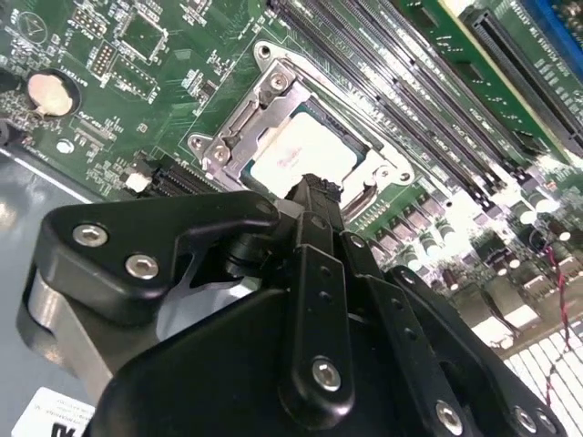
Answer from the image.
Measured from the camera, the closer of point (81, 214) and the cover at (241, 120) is point (81, 214).
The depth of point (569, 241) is 20.4 centimeters.
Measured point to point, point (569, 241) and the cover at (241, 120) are 19.5 centimeters apart.
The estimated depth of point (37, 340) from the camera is 7.6 centimeters.
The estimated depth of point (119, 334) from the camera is 6.7 centimeters.
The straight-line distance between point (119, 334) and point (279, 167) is 12.7 centimeters.
